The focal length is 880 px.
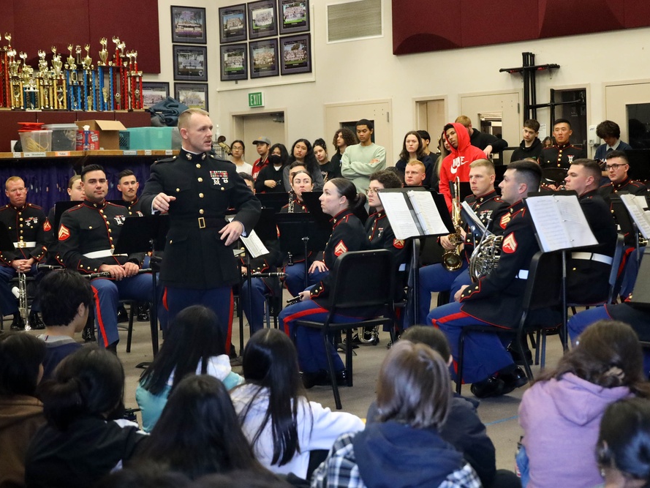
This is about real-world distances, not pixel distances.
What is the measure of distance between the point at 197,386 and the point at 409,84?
1044cm

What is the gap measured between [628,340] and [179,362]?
61.4 inches

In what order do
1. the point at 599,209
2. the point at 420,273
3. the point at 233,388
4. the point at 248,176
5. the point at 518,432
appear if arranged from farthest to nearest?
the point at 248,176, the point at 420,273, the point at 599,209, the point at 518,432, the point at 233,388

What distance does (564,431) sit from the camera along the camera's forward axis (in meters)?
2.64

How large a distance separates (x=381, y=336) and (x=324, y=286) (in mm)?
1988

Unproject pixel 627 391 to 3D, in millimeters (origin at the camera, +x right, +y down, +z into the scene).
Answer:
(910, 444, 2629)

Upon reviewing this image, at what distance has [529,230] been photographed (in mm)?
4513

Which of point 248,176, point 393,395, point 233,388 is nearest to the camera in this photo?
point 393,395

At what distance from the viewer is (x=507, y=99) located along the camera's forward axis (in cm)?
1111

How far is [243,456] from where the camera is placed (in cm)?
209

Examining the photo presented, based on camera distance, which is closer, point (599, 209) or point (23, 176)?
point (599, 209)

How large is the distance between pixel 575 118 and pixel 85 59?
6054 millimetres

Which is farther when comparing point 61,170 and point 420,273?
point 61,170

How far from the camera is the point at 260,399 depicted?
2.75 metres

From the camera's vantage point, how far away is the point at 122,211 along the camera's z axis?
6.57 meters

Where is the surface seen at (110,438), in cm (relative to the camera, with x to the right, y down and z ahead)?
(-61, 55, 251)

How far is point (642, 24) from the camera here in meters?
9.97

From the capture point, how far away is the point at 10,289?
7415mm

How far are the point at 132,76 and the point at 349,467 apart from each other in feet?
32.1

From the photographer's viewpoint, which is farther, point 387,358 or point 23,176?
point 23,176

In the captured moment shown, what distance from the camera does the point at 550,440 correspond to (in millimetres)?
2654

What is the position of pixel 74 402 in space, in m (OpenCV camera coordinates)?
(-0.71, 0.45, 2.50)

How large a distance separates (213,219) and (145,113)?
21.9 ft
